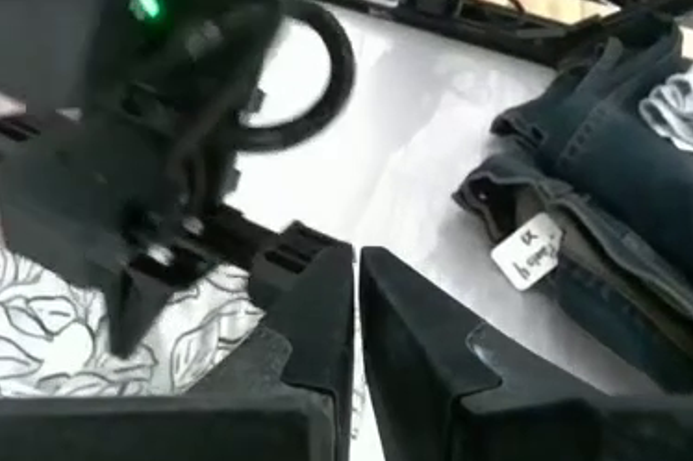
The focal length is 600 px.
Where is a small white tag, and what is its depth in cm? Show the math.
Location: (525, 256)
Edge pixels: (505, 273), (560, 229)
Apparent size = √((560 - 505)² + (273 - 229)²) = 70 px
Actual size ≈ 4.9 cm
Distance from the camera = focal length · actual size / apparent size = 600 · 4.9 / 70 = 42.0 cm
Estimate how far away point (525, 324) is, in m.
0.403
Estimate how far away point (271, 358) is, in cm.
6.6
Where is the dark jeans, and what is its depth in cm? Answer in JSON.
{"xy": [686, 339], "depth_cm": 34.2}
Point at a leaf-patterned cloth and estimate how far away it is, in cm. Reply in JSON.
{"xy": [2, 339], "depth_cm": 34.8}
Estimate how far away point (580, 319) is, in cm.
37.3
